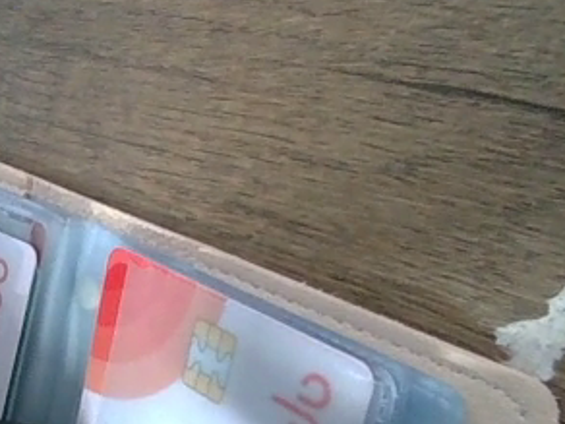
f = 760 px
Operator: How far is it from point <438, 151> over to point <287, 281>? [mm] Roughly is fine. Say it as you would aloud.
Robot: twenty-nine millimetres
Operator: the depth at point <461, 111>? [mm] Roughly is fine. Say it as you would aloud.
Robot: one hundred six millimetres
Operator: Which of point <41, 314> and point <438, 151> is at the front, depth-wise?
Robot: point <438, 151>
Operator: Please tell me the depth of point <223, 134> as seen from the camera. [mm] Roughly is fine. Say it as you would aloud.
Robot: one hundred twenty-six millimetres
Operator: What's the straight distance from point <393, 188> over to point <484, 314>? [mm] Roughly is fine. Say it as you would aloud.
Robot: twenty-one millimetres
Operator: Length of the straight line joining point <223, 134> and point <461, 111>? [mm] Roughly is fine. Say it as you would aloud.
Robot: thirty-nine millimetres
